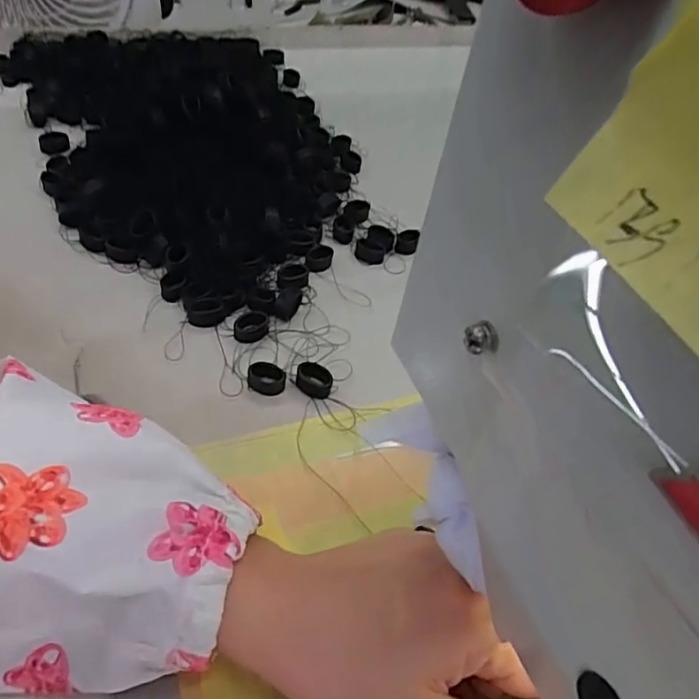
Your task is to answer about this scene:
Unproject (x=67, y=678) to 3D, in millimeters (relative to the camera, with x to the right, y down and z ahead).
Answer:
(-95, 111, 185)

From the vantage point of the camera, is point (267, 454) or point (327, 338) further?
point (327, 338)

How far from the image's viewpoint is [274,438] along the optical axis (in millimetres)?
284

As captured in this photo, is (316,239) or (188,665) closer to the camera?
(188,665)

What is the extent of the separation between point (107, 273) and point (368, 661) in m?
0.28

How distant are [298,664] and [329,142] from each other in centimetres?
41.4

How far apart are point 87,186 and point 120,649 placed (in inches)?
12.34

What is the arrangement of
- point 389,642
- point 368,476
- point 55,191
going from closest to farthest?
point 389,642, point 368,476, point 55,191

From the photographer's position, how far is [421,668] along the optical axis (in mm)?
177

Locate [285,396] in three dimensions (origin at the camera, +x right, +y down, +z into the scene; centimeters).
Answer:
(-3.4, 2.5, 30.4)

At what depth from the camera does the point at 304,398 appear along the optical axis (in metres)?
0.30

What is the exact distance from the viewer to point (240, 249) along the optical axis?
1.192 ft

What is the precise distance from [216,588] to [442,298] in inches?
4.46

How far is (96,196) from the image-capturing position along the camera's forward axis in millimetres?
382

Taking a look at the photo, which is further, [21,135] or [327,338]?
[21,135]

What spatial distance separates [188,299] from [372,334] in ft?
0.35

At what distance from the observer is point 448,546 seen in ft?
0.59

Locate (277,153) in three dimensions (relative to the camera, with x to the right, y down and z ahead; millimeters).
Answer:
(-56, -148, 443)

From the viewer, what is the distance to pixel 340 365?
31.9 centimetres

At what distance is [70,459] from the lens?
0.602 feet

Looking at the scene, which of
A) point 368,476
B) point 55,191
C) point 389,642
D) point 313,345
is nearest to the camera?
point 389,642

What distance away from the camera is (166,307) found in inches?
13.25

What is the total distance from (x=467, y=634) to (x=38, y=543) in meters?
0.13
